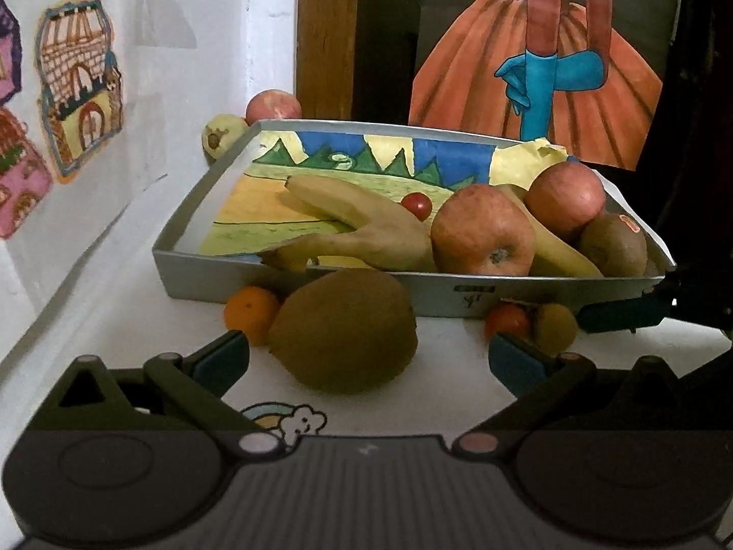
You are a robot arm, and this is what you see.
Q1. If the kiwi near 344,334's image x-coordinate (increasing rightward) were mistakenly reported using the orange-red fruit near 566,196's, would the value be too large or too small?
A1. Too large

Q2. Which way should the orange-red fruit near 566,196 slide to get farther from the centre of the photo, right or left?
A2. Right

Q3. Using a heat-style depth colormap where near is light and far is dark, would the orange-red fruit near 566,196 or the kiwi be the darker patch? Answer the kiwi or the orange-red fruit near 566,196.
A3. The orange-red fruit

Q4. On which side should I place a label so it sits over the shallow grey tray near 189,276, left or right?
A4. Left

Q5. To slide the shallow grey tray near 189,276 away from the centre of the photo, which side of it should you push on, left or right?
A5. Right

